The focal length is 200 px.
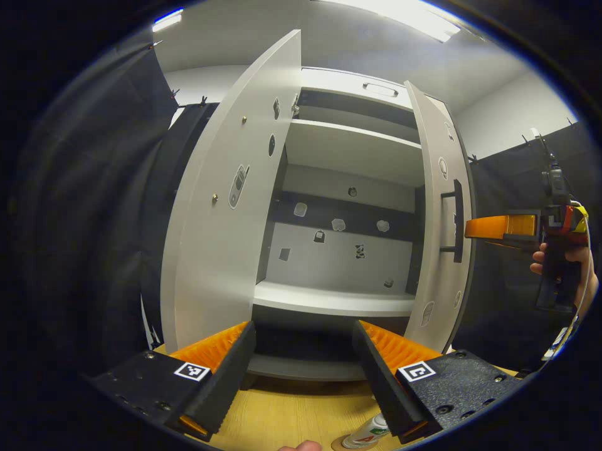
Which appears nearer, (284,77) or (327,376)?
(284,77)

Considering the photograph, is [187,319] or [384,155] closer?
[187,319]

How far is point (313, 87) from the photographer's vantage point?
44.1 centimetres

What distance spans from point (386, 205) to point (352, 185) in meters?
0.149

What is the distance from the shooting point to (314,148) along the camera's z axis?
55.0 centimetres

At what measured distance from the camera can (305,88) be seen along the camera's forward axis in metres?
0.447

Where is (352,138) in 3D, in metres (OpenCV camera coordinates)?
(0.132, -0.258, 0.463)

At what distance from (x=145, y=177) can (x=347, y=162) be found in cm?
84.5

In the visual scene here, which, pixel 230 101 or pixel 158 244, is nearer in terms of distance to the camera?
pixel 230 101

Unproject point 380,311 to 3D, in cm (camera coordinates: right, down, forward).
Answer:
(16.9, 20.7, 36.5)

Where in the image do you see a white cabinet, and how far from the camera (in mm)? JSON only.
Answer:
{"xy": [345, 150], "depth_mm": 533}

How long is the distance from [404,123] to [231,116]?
0.614m

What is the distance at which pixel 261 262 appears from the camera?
1.726ft

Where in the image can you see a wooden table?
(295,416)

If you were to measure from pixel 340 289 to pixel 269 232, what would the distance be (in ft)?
1.023

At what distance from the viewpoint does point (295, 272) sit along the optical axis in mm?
640

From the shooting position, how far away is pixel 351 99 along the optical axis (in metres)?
0.474

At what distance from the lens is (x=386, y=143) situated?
45.4 centimetres

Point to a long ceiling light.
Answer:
(402,12)

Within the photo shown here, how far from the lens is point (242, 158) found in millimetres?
207
